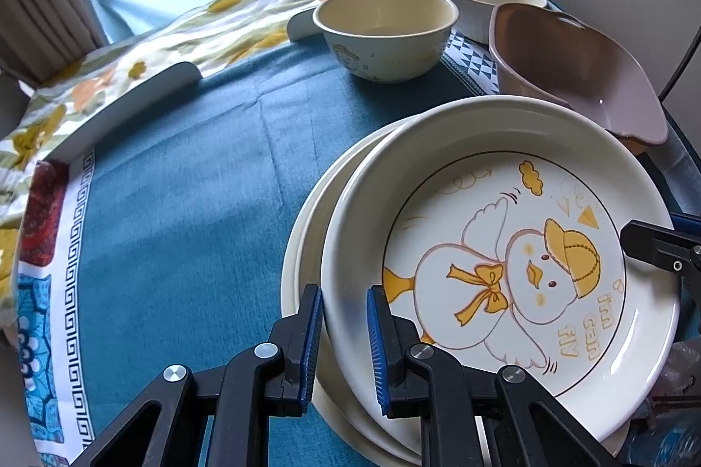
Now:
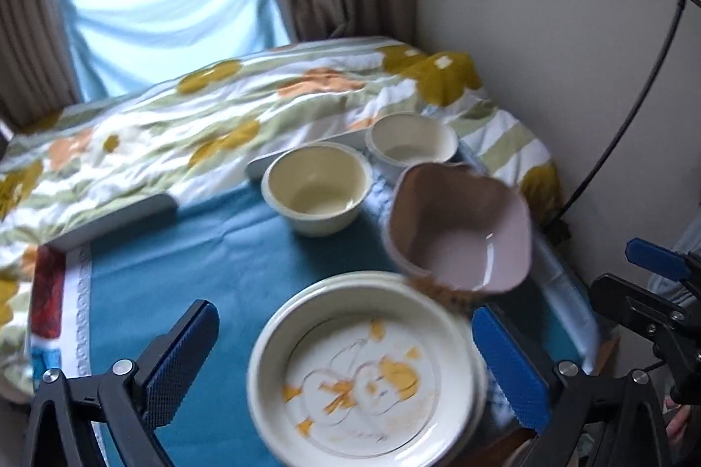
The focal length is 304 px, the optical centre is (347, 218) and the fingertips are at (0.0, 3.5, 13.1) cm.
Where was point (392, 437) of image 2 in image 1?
[566, 365]
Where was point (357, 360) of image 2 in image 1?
[507, 227]
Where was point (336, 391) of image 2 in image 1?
[476, 282]
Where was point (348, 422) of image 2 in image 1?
[496, 340]
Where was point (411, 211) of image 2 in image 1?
[511, 57]
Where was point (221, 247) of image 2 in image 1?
[253, 110]
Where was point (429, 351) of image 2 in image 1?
[610, 213]
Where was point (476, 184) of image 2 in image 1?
[578, 35]
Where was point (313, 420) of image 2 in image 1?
[435, 338]
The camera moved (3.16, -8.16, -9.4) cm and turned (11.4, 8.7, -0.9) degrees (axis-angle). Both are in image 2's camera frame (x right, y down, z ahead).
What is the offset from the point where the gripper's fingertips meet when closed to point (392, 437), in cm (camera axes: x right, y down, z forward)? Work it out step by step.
Same point in image 1: (566, 365)
Lens distortion: too large to triangulate
Depth by eye: about 19.7 cm
Right of the camera: about 3.6 cm
Down from the camera: about 17.8 cm
From the fingertips = (right, down, depth) - fingertips = (3.6, 17.8, 19.7) - (0.0, 3.5, 13.1) = (3.6, 14.3, 6.6) cm
If I closed now, would that point be between the fingertips? no
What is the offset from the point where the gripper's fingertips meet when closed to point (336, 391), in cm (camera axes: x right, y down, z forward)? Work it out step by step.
Same point in image 1: (476, 282)
Lens distortion: too large to triangulate
Depth by eye: about 22.2 cm
Right of the camera: about -0.9 cm
Down from the camera: about 14.4 cm
From the fingertips = (right, down, depth) - fingertips = (-0.9, 14.4, 22.2) - (0.0, 3.5, 13.1) = (-0.9, 10.9, 9.1) cm
If I closed now, would that point be between the fingertips? no
